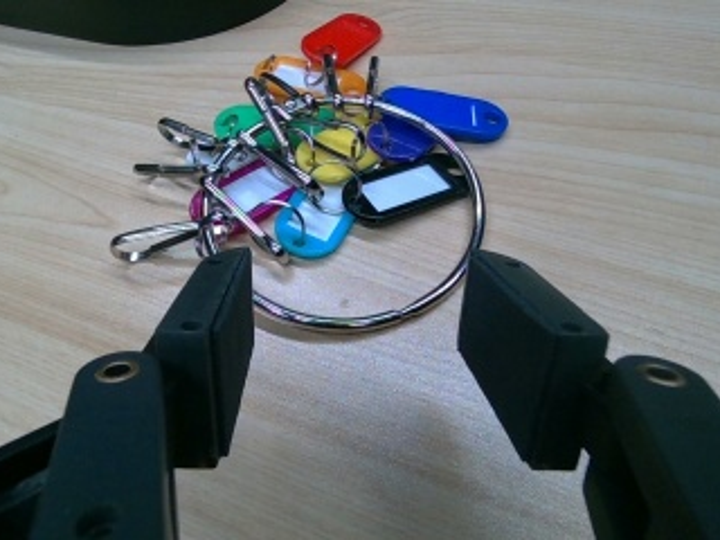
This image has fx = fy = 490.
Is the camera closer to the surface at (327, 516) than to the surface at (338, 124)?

Yes

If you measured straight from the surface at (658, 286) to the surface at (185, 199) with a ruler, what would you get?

14.9 centimetres

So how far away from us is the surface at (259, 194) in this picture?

16.0 centimetres

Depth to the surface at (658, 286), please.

14.6 centimetres

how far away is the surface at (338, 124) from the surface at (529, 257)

7.6 centimetres

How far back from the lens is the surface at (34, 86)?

20.4 centimetres

